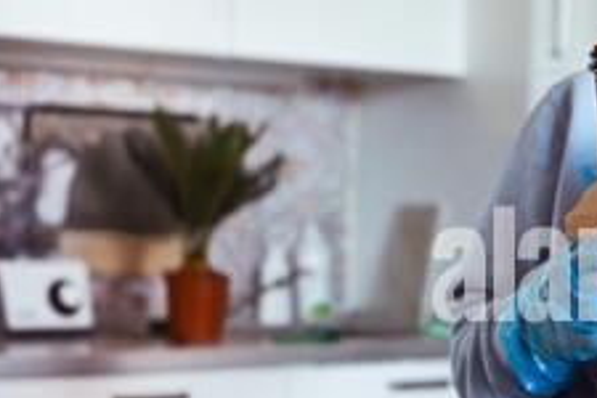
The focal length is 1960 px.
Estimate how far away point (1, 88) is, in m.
3.547
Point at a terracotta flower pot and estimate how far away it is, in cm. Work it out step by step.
Position in the image: (197, 306)
Opposite edges: (195, 266), (197, 343)
Size in pixels = sqrt((197 - 195)^2 + (343 - 266)^2) = 77 px
True size: about 13.4 cm
Depth = focal length * true size / size in pixels = 1960 * 13.4 / 77 = 341.1 cm
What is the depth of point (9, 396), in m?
3.020
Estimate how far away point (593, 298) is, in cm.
158.1
